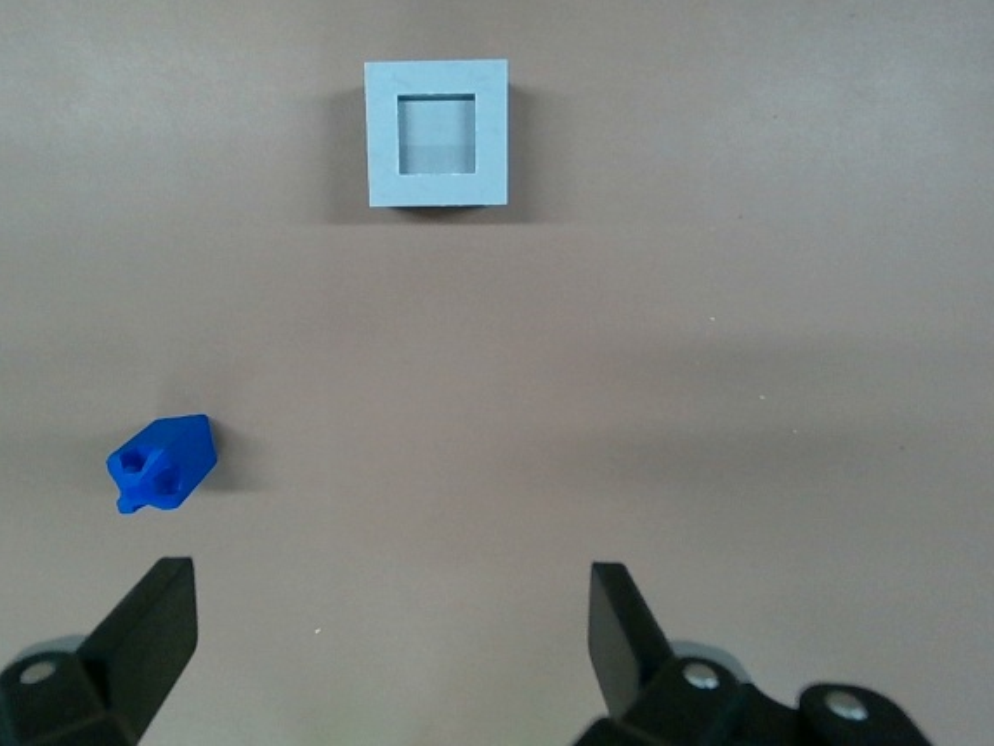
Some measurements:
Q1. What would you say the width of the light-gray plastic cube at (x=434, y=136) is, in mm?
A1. 90

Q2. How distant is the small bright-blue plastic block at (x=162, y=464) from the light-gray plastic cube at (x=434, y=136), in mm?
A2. 299

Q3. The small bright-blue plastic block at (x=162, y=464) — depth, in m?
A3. 0.476

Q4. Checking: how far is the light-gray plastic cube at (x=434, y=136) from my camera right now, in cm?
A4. 43.8

